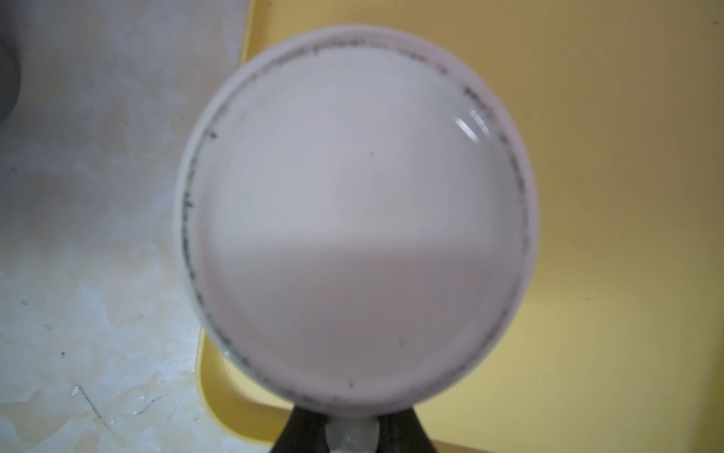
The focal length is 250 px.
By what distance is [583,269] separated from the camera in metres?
0.132

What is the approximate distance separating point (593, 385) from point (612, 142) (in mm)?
121

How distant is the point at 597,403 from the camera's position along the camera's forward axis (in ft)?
0.449

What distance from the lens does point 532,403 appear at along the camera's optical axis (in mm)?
138

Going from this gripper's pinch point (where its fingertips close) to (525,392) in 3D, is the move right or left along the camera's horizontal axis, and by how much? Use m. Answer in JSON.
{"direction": "right", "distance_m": 0.096}

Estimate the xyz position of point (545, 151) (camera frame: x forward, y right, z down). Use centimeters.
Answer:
(12.9, 9.8, -3.0)

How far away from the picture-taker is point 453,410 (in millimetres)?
140

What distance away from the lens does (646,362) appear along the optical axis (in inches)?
5.29

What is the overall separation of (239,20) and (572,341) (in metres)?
0.236

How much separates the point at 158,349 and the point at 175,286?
0.120ft

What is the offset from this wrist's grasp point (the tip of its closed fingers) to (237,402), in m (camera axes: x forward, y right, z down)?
(0.045, -0.062, 0.046)

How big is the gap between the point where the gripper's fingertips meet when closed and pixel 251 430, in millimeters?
85

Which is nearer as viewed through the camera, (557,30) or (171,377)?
(557,30)

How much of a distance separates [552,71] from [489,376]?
0.497ft

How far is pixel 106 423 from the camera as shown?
14.8cm

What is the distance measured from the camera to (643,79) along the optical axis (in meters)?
0.125

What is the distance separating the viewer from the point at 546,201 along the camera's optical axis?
5.14 inches

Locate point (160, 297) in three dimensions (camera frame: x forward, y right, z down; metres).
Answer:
(0.142, -0.107, 0.043)

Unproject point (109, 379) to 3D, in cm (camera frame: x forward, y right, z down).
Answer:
(14.6, -14.0, 8.9)

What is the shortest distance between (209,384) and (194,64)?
15.8cm

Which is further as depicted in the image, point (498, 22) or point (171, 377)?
point (171, 377)

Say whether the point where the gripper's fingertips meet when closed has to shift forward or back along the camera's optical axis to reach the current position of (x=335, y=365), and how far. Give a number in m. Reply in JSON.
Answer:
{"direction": "back", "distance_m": 0.037}

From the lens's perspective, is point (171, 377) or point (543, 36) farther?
point (171, 377)

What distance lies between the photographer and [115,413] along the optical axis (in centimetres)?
14.7

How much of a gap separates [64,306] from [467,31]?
0.847ft
